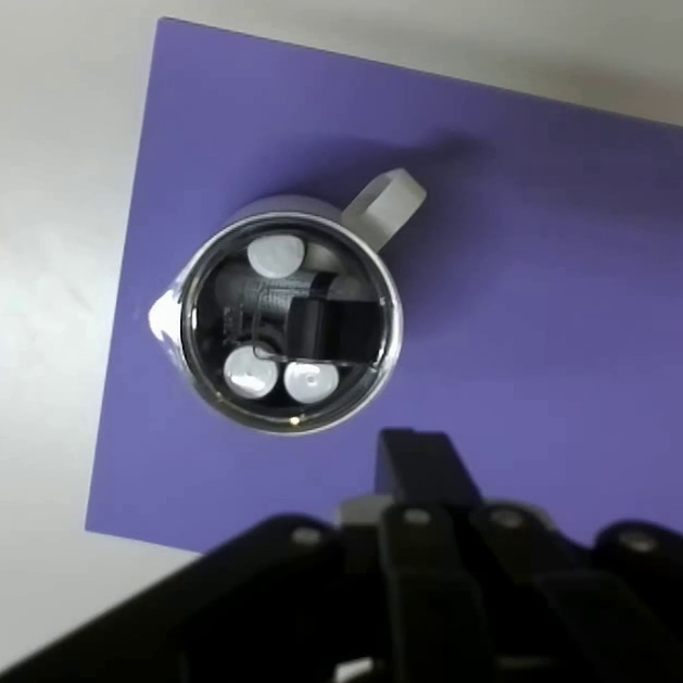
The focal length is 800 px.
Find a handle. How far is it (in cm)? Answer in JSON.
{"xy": [388, 202], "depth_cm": 29.5}
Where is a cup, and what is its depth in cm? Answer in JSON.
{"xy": [200, 324], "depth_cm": 30.1}
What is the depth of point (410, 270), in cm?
38.5
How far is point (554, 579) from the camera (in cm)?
10.4
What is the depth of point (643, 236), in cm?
37.6
